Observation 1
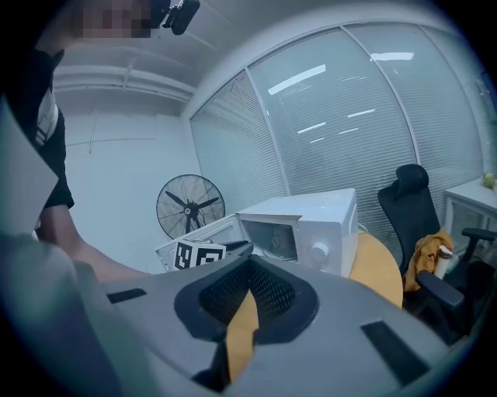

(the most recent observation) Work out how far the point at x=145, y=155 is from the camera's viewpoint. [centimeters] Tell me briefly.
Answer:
That's 117.0 cm.
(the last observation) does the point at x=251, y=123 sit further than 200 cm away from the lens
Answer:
No.
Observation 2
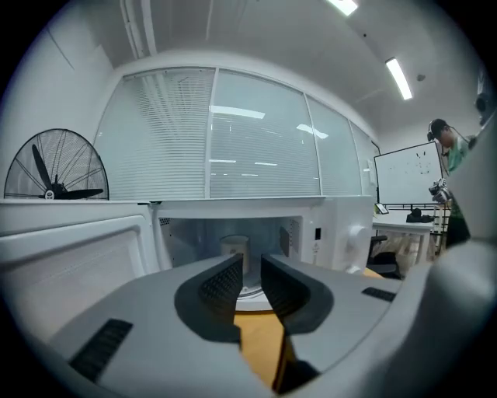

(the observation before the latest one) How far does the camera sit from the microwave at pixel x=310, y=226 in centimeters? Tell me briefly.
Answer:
23.2 cm or so.
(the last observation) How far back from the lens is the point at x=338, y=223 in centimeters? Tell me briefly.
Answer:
The depth is 16.0 cm.
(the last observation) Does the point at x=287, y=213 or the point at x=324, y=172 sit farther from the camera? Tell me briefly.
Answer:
The point at x=324, y=172 lies farther out.
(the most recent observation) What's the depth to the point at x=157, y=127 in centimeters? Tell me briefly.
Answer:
67.5 cm or so.
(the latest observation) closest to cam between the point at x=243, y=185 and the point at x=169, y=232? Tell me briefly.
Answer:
It's the point at x=169, y=232.
